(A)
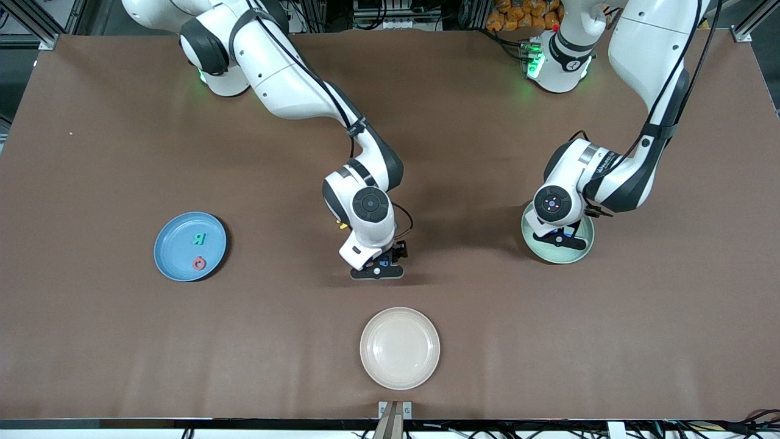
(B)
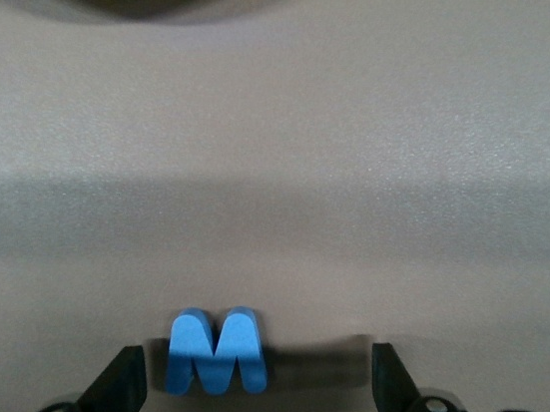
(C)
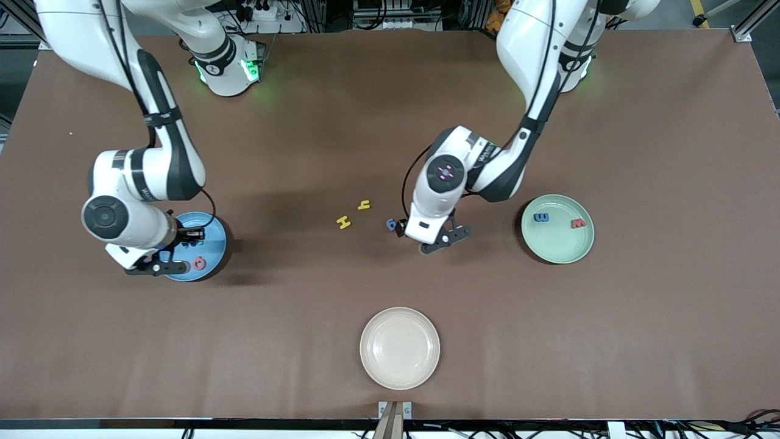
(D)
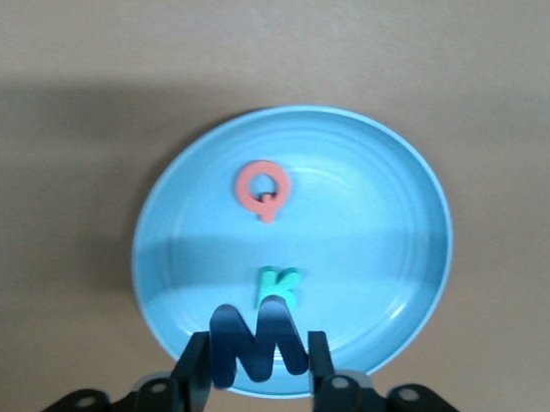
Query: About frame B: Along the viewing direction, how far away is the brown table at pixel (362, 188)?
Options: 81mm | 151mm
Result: 151mm
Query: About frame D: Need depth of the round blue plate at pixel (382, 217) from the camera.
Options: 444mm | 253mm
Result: 253mm
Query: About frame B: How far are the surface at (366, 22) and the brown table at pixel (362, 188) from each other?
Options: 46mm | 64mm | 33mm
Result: 64mm
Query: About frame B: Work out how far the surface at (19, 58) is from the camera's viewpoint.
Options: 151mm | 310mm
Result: 151mm
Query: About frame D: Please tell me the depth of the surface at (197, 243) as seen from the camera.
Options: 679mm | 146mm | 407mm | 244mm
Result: 244mm
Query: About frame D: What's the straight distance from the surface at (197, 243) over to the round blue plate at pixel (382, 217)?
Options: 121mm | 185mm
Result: 121mm
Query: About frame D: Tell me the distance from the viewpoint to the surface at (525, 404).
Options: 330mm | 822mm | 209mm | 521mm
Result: 330mm
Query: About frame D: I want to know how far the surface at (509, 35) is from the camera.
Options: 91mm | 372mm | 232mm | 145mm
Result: 232mm
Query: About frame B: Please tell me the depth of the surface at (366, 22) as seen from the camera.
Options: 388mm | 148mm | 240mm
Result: 148mm
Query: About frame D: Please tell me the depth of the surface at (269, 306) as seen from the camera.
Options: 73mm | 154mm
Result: 154mm
